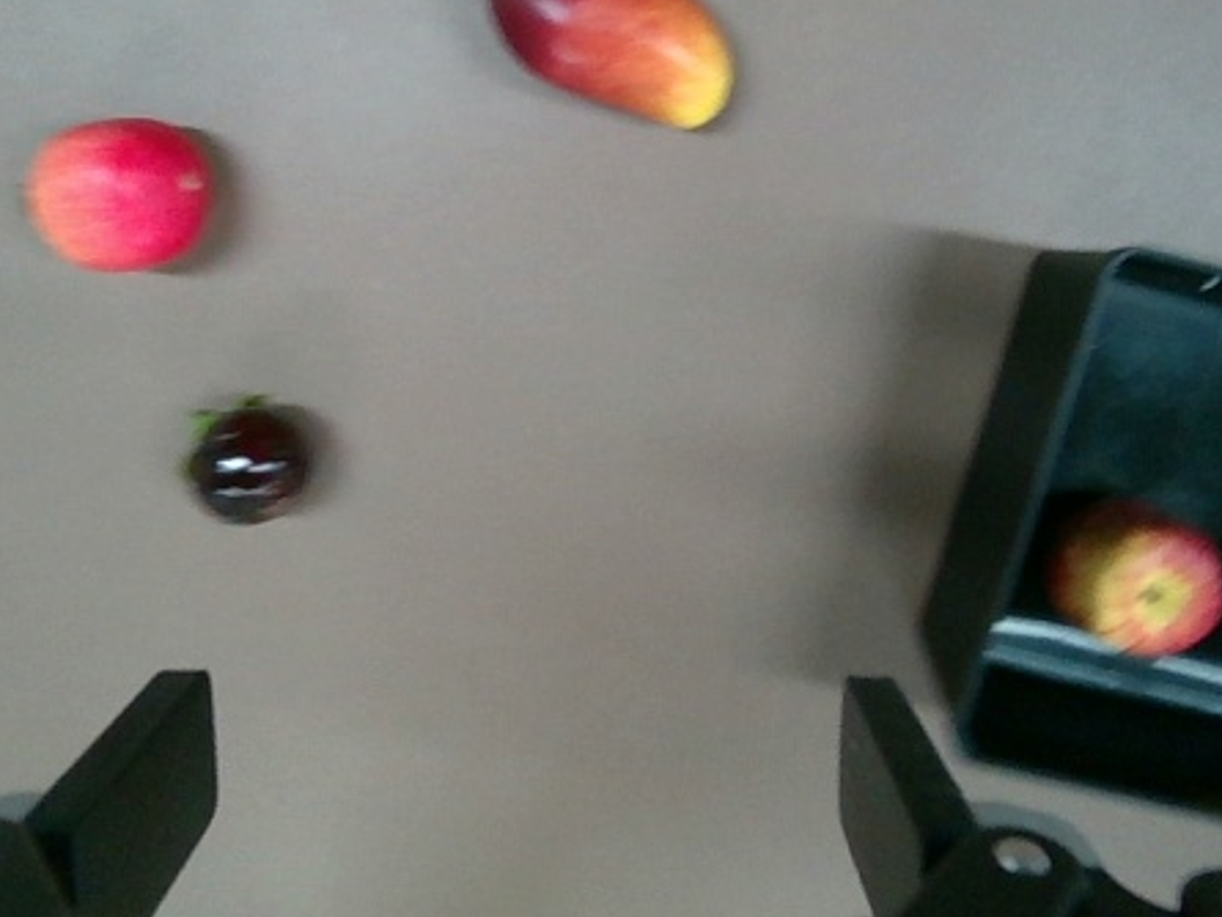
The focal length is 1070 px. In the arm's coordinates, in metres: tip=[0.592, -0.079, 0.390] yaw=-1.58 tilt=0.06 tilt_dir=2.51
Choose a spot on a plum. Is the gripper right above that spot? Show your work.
Plum: at (248, 462)
Where the gripper would land: (599, 349)
Gap right in the picture ≈ -0.172 m
Gap up in the picture ≈ -0.047 m
Picture right, in the arm's axes = (cos(yaw), sin(yaw)) = (cos(-1.58), sin(-1.58)) = (-0.009, -1.000)
Picture up, in the arm's axes = (-sin(yaw), cos(yaw)) = (1.000, -0.009)
Move = gap right × picture right + gap up × picture up = -0.172 × (-0.009, -1.000) + (-0.047) × (1.000, -0.009) = (-0.045, 0.172) m
Goal = tip + move = (0.592, -0.079) + (-0.045, 0.172) = (0.547, 0.093) m
Distance to move = √((-0.045)² + 0.172²) = 0.178 m
Lined up (within 0.02 m)? 0.178 ≥ 0.02, so no
